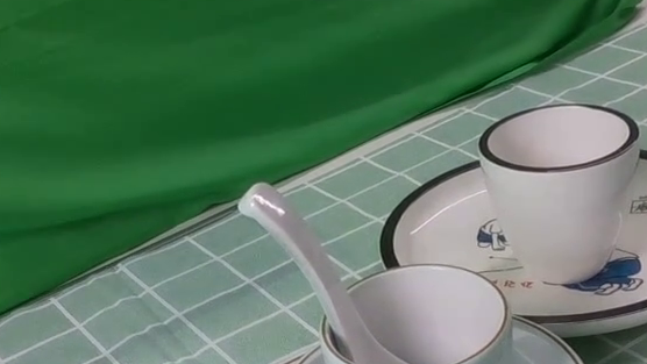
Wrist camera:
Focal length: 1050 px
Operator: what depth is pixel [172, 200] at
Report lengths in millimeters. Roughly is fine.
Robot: 688
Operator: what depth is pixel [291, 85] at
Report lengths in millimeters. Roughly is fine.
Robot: 729
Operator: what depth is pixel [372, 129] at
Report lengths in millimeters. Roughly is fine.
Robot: 768
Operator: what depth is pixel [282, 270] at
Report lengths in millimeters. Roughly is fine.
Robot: 623
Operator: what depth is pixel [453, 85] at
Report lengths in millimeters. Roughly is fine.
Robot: 800
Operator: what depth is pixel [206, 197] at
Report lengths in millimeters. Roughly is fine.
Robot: 701
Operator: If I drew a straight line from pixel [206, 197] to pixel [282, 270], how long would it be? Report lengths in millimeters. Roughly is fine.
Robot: 104
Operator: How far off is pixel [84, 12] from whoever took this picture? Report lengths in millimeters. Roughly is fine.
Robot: 635
